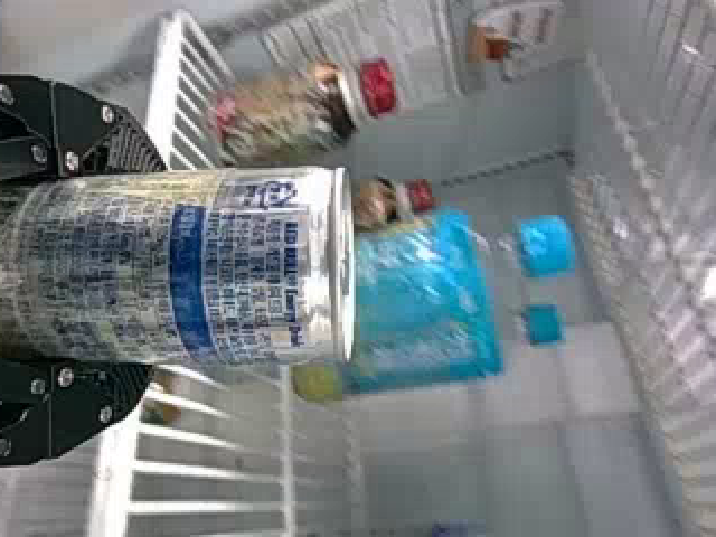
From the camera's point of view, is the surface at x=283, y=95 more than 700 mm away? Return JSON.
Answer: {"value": false}
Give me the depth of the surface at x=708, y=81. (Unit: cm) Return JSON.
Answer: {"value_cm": 23.0}
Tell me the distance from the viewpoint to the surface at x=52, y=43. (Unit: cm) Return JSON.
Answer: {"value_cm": 36.4}
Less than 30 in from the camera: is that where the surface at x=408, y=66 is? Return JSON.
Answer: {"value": true}
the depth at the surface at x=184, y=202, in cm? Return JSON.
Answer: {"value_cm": 12.0}
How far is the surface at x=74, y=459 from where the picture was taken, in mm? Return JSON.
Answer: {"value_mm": 499}
